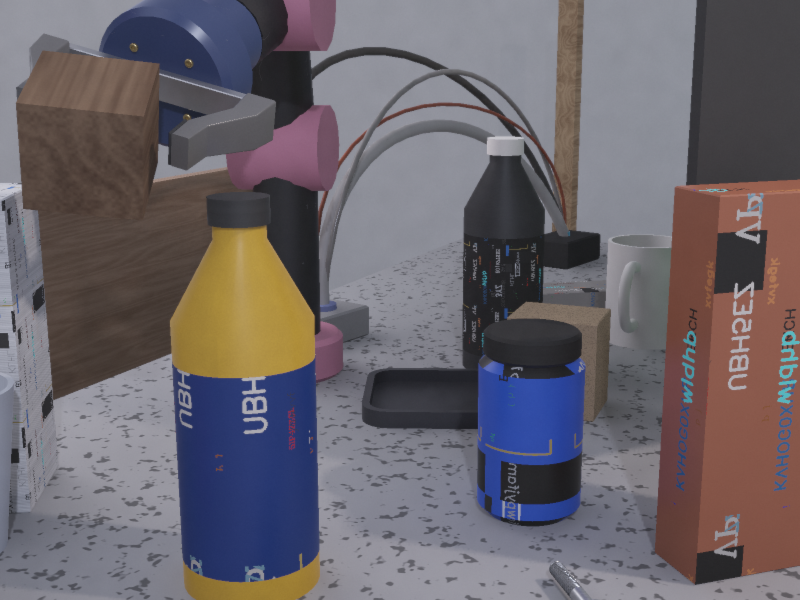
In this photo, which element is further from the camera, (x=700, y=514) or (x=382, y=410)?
(x=382, y=410)

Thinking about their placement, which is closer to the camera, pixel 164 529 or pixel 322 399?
pixel 164 529

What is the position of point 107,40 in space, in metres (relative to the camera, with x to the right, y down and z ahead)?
(-0.164, -0.146, 0.611)

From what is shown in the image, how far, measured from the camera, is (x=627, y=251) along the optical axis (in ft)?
3.161

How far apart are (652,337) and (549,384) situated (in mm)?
405

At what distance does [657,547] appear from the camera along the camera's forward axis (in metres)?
0.583

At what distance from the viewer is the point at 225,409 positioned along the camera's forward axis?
1.658ft

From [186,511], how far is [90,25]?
350.9 centimetres

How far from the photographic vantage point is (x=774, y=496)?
55.5 centimetres

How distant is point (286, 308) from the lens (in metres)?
0.511

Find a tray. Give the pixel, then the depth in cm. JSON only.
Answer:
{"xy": [421, 398], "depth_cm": 83.4}

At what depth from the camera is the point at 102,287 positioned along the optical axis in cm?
129.4

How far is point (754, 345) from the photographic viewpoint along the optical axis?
20.87 inches

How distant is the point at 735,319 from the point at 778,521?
0.379ft

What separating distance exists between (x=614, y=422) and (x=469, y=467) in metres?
0.139

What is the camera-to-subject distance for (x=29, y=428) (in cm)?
64.0

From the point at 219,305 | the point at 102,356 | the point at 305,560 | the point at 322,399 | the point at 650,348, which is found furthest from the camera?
the point at 102,356

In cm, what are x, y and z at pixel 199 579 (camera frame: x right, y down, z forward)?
(-9.8, 13.7, 53.4)
